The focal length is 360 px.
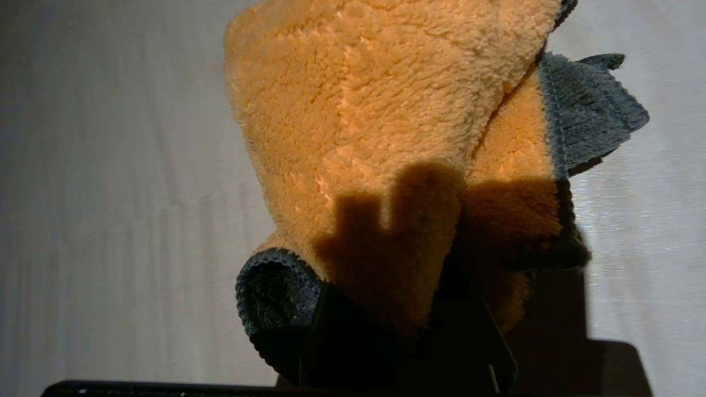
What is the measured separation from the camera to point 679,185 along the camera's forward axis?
4.14 inches

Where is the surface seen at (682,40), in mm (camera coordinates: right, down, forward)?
(99, -48, 109)

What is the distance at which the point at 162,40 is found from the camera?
17.6cm

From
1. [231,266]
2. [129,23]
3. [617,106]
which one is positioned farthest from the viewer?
[129,23]

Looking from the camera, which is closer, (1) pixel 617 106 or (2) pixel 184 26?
(1) pixel 617 106

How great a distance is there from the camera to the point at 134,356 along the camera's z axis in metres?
0.163

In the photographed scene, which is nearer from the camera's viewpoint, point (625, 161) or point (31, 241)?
point (625, 161)

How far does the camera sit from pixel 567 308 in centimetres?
11.1

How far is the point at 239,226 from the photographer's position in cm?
15.1

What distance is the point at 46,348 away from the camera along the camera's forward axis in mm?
180

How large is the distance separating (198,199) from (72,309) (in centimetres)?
9.1

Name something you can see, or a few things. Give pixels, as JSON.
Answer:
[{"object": "cloth", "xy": [376, 110]}]

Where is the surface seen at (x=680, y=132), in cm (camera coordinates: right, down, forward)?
(9.7, -2.0, 10.6)

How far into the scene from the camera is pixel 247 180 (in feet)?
0.499

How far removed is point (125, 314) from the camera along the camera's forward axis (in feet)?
0.545

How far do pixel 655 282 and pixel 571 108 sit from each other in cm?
5.8

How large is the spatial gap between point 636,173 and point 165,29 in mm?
204

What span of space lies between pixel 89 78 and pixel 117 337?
133 mm
